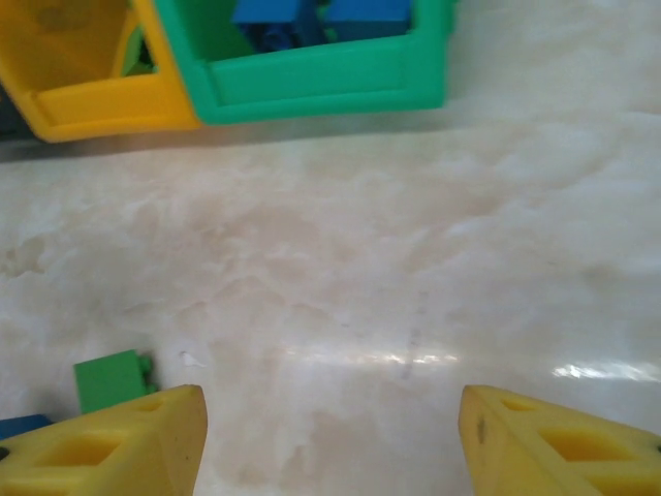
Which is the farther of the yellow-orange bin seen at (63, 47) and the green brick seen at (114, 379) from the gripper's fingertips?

yellow-orange bin

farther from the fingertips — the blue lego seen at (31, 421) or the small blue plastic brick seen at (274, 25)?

blue lego

